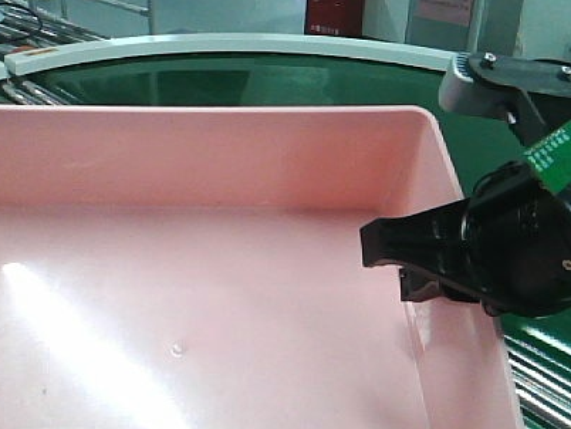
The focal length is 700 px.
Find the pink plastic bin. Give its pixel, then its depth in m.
(158, 314), 0.457 m
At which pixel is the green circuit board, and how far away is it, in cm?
(566, 162), 28.0 cm
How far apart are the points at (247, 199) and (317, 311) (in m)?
0.097
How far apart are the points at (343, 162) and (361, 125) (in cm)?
3.5
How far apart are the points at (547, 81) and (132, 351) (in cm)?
28.4
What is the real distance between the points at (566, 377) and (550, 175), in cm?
57.3
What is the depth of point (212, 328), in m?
0.452
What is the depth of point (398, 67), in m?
1.677
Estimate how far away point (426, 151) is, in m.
0.441
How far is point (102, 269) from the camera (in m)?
0.476
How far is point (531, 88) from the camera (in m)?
0.339
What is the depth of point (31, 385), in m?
0.428
